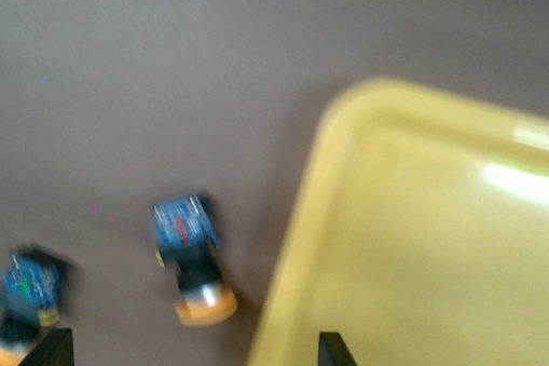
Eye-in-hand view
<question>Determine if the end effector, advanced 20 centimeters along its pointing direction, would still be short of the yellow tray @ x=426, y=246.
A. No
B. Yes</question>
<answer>A. No</answer>
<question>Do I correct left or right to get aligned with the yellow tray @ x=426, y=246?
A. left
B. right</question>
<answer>B. right</answer>
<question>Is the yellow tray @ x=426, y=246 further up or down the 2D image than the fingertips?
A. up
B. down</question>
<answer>A. up</answer>
